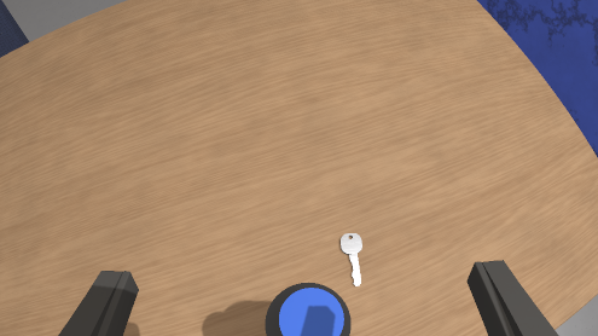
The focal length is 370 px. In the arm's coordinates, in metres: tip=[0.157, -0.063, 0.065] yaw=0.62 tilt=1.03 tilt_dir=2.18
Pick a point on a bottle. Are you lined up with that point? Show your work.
Bottle: at (308, 324)
Where the gripper would land if it went straight down: (299, 310)
Offset right in the picture ≈ 0.003 m
Offset up in the picture ≈ -0.007 m
Picture right, in the arm's axes = (cos(yaw), sin(yaw)) = (cos(0.62), sin(0.62)) = (0.814, 0.581)
Picture up, in the arm's axes = (-sin(yaw), cos(yaw)) = (-0.581, 0.814)
Move = offset right × picture right + offset up × picture up = 0.003 × (0.814, 0.581) + (-0.007) × (-0.581, 0.814) = (0.007, -0.004) m
Goal = tip + move = (0.157, -0.063) + (0.007, -0.004) = (0.164, -0.067) m
Length of the move = √(0.007² + (-0.004)²) = 0.008 m
Lined up (within 0.02 m)? 0.008 < 0.02, so yes
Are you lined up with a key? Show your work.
Key: at (353, 252)
Where the gripper would land if it went straight down: (299, 310)
Offset right in the picture ≈ 0.052 m
Offset up in the picture ≈ 0.066 m
Picture right, in the arm's axes = (cos(yaw), sin(yaw)) = (cos(0.62), sin(0.62)) = (0.814, 0.581)
Picture up, in the arm's axes = (-sin(yaw), cos(yaw)) = (-0.581, 0.814)
Move = offset right × picture right + offset up × picture up = 0.052 × (0.814, 0.581) + 0.066 × (-0.581, 0.814) = (0.004, 0.084) m
Goal = tip + move = (0.157, -0.063) + (0.004, 0.084) = (0.161, 0.021) m
Length of the move = √(0.004² + 0.084²) = 0.084 m
Lined up (within 0.02 m)? 0.084 ≥ 0.02, so no
